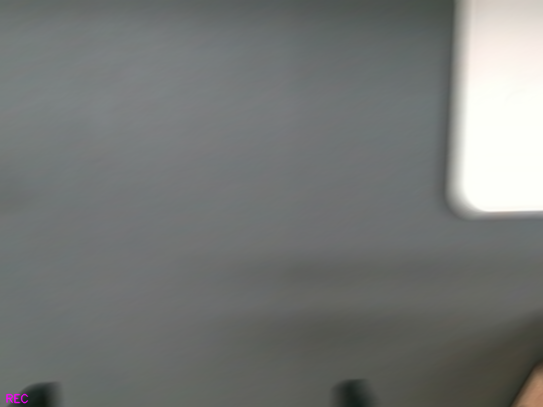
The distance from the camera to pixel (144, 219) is 553 mm.
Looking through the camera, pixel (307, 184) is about 566 mm away.
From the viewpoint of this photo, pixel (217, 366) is 582 mm away.
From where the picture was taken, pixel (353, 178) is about 570 mm away.
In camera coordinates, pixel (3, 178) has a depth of 533 mm.
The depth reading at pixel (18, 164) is 533 mm.
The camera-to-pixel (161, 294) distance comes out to 566 mm.
